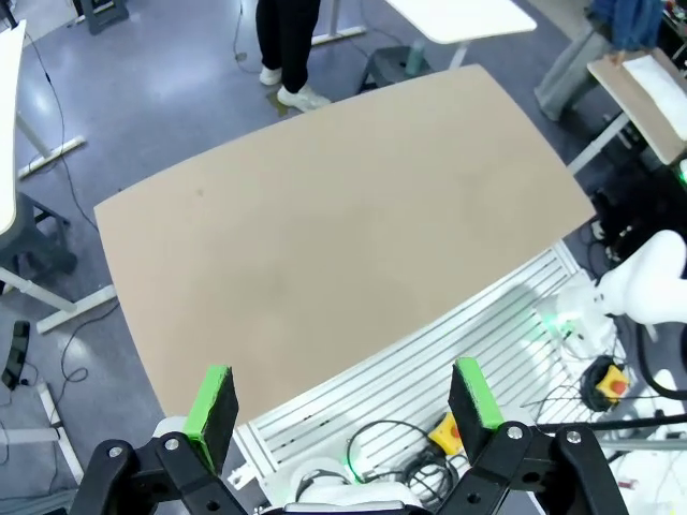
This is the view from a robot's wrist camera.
The camera sees point (648, 138) at a depth of 1.3 m.
The estimated depth of point (210, 275) from the camera is 0.8 m.
The distance between the lens and point (441, 307) is 0.8 m.
